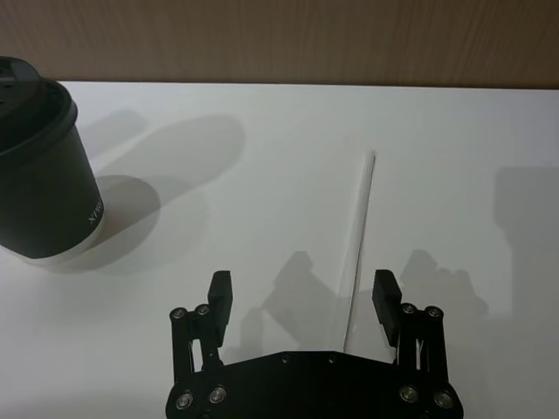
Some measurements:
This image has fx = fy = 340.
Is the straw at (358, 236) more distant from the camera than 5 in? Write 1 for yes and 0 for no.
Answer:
1
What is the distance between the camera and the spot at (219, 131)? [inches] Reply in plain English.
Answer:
Around 13.4 in.
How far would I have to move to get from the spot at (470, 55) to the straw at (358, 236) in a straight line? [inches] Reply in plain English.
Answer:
It comes to 10.3 in.
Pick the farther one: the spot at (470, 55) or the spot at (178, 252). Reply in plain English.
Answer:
The spot at (470, 55) is the farther one.
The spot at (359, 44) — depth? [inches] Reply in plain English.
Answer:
14.1 in or so.
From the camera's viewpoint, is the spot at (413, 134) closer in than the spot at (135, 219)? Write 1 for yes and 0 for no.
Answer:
0
